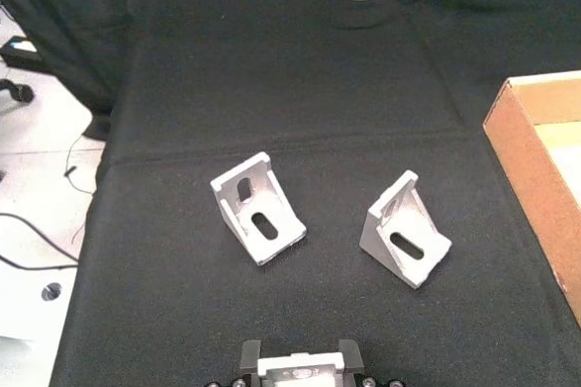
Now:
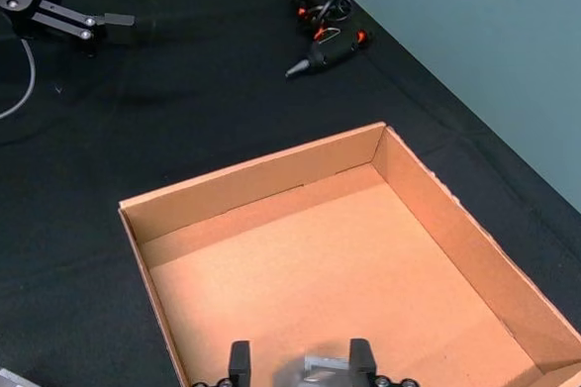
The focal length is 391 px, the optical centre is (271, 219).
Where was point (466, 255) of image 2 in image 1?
out of view
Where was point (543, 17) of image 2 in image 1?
out of view
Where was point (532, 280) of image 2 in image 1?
out of view
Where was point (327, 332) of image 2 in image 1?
out of view
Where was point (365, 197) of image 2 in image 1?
out of view
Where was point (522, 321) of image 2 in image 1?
out of view
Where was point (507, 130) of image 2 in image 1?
out of view
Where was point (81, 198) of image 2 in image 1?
[428, 83]
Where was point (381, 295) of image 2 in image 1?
out of view
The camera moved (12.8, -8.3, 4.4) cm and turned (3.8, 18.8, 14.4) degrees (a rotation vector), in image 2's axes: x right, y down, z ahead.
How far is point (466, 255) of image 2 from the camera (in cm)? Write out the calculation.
Same point in image 1: out of view, so can't triangulate
Estimated depth ≈ 26.3 cm
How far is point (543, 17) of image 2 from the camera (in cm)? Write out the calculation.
Same point in image 1: out of view, so can't triangulate
Estimated depth ≈ 32.3 cm
